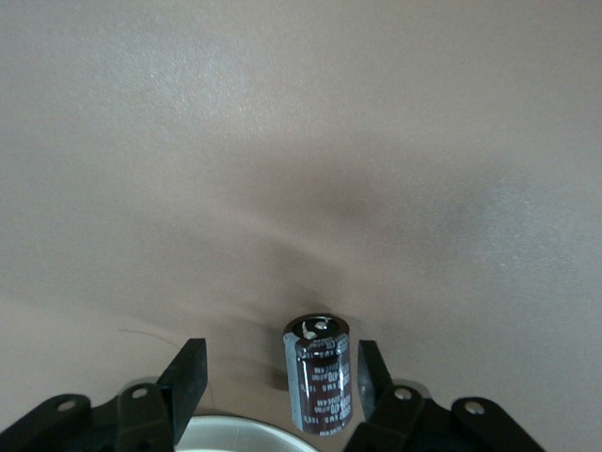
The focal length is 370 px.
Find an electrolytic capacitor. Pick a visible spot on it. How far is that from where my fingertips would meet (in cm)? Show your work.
Where the fingertips would meet: at (281, 367), depth ≈ 16.4 cm
Electrolytic capacitor: at (319, 378), depth ≈ 15.8 cm
Ahead = object depth − fingertip depth = 15.8 − 16.4 = -0.6 cm
Right of the fingertips ≈ 1.7 cm
Down from the fingertips ≈ 0.2 cm
Distance = √(ahead² + right² + down²) = √((-0.6)² + 1.7² + 0.2²) = 1.8 cm
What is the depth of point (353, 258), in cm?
17.3
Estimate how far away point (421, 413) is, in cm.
10.5
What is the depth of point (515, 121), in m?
0.157
